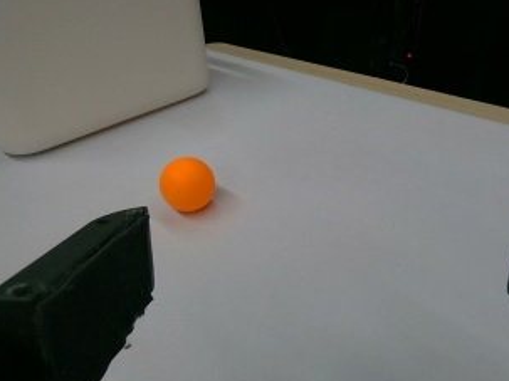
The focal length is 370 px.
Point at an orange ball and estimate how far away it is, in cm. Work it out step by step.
Location: (185, 175)
Edges: (160, 183), (214, 183)
Apparent size = 214 − 160 = 54 px
True size ≈ 3.7 cm
Depth = focal length × true size ÷ apparent size = 370 × 3.7 ÷ 54 = 25.4 cm
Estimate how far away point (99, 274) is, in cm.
6.1
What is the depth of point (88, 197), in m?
0.302
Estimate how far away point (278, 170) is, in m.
0.312
